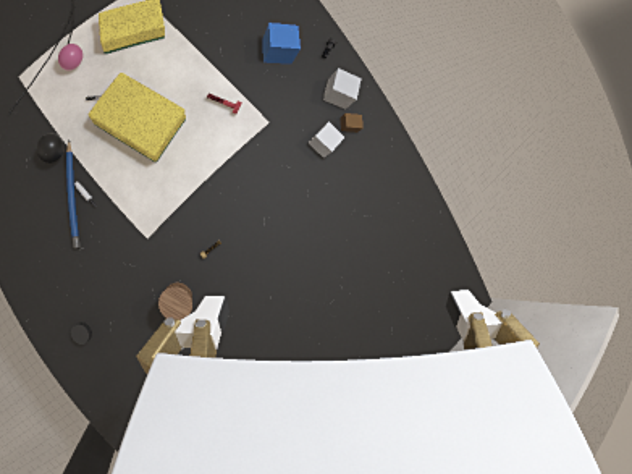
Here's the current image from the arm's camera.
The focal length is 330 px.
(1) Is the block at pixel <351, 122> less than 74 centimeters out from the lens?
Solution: yes
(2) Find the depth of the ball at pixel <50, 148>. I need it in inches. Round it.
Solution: 12 inches
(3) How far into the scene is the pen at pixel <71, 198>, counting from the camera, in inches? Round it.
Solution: 14 inches
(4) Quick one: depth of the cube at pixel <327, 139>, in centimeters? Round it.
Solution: 45 centimeters
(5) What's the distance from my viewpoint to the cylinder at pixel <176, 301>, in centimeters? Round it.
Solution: 35 centimeters
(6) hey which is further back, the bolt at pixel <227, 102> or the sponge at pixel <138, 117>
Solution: the bolt
